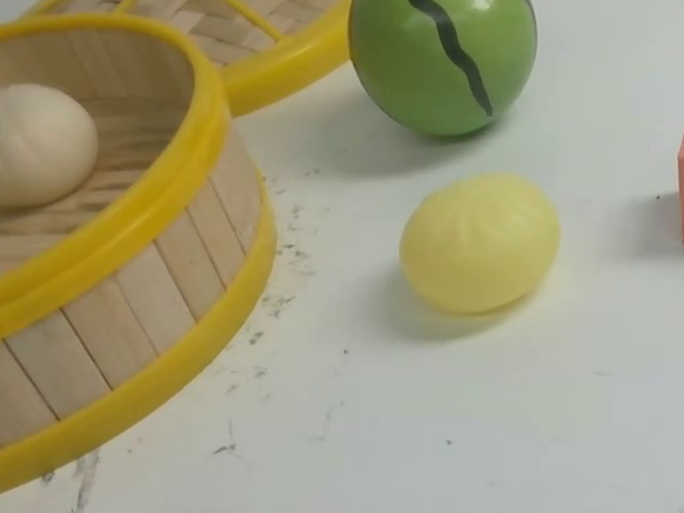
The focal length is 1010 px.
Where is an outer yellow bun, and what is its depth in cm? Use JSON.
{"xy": [481, 240], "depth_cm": 30.9}
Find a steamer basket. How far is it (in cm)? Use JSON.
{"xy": [55, 309], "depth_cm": 29.8}
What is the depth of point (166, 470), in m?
0.316
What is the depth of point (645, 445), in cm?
27.8
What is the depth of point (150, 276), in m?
0.316
